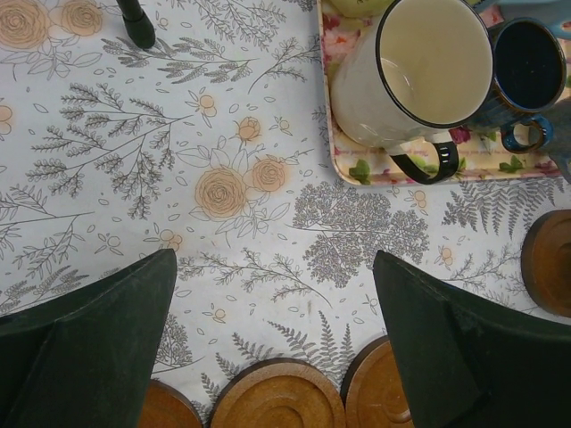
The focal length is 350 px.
With the reddish-brown coaster near (280, 392) as the goal, is the required motion of the shiny black curved handle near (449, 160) to the left or to the right in the image?
Left.
Is the gripper located left or right of the rectangular floral tray near (484, 160) in the camera view?
Left.
On the screen, to get to the reddish-brown coaster near (280, 392), which vertical direction does the shiny black curved handle need to take?
Down.
Is advancing the gripper 0.1 m enough to take its fingertips past the rectangular floral tray near (484, 160)?
No.
in the photo, does the rectangular floral tray near (484, 160) have to go down or up to get to the reddish-brown coaster near (280, 392)?
Down.
